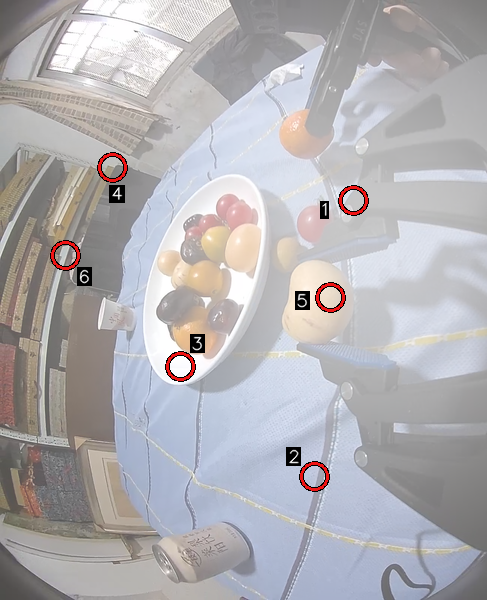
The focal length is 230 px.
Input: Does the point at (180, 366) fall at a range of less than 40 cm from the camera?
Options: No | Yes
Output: Yes
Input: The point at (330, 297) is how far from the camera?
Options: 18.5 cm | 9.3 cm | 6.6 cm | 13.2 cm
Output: 9.3 cm
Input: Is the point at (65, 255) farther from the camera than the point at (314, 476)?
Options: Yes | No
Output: Yes
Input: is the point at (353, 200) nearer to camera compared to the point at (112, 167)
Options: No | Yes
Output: Yes
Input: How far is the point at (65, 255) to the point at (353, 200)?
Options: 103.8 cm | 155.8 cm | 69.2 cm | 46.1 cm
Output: 155.8 cm
